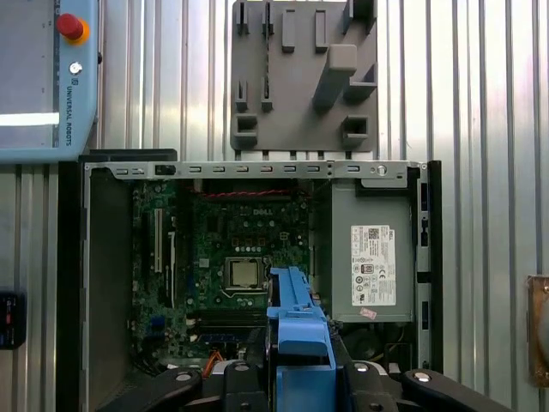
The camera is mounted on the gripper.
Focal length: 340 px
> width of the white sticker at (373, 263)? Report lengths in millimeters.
43
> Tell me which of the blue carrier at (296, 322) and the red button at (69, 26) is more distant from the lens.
red button
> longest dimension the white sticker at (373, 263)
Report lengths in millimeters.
77
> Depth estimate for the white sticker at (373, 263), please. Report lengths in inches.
13.0
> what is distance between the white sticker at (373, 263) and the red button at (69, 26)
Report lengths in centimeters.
46.9
